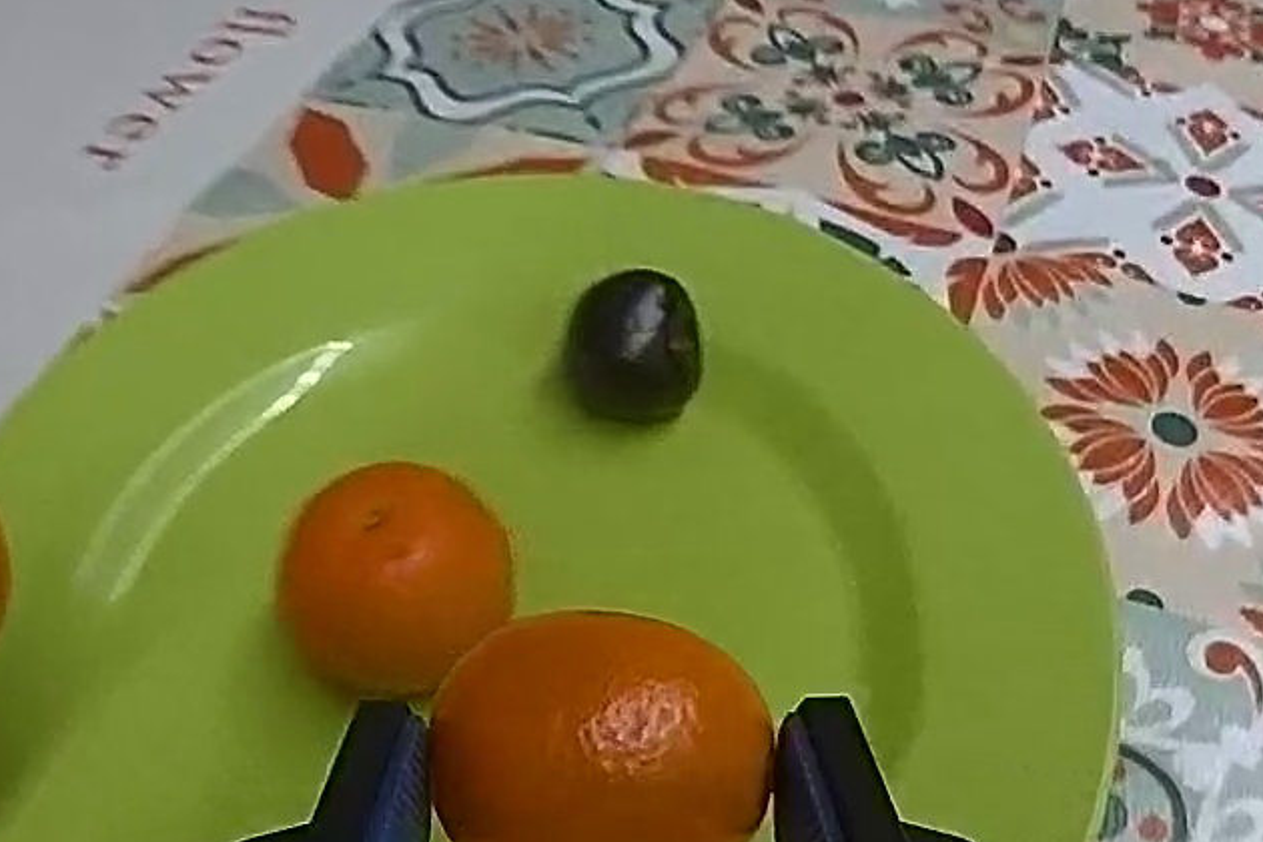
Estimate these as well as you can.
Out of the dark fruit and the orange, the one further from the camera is the dark fruit.
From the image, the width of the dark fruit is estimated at 3 cm.
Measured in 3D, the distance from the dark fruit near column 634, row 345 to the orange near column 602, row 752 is 13 cm.
